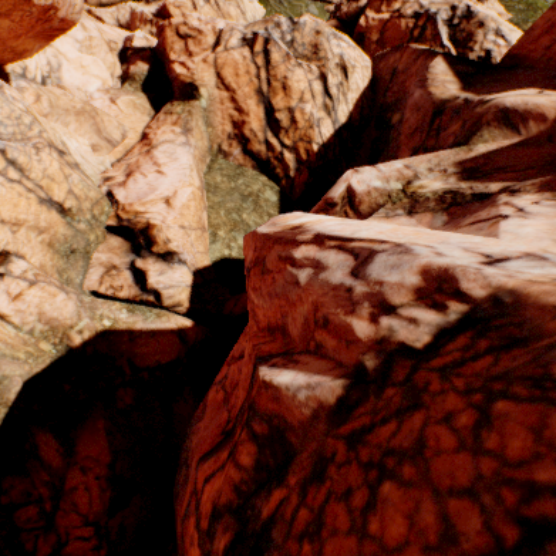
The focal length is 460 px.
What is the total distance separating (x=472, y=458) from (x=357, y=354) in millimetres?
2523

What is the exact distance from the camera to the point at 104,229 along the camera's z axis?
17735 millimetres

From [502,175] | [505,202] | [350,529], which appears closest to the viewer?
[350,529]

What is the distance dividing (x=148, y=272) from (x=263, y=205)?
7.37 metres

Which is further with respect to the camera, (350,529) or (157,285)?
(157,285)

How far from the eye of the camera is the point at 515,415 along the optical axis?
3.71 metres

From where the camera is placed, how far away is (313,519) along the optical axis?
4.79 meters

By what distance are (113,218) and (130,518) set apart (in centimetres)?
1045

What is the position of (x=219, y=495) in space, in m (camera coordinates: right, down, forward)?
(-0.78, 2.97, 6.62)

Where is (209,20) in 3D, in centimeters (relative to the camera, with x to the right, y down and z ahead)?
(-370, -1415, 2410)

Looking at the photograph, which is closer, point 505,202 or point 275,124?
point 505,202

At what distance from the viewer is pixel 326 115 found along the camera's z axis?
23677 millimetres

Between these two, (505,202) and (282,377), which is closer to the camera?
(282,377)

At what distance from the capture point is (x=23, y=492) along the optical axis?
1168cm

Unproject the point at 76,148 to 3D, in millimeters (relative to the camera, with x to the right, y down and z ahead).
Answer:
(-8355, -5459, 19086)

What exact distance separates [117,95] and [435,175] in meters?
17.3

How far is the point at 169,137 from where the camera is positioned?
70.7 ft

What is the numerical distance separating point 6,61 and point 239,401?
1585 centimetres

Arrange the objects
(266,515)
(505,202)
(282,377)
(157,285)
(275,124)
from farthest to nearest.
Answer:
(275,124), (157,285), (505,202), (282,377), (266,515)

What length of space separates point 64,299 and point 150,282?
3.21 meters

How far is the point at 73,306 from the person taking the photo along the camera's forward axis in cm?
1451

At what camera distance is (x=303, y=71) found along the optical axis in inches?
911

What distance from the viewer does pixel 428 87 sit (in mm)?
19820
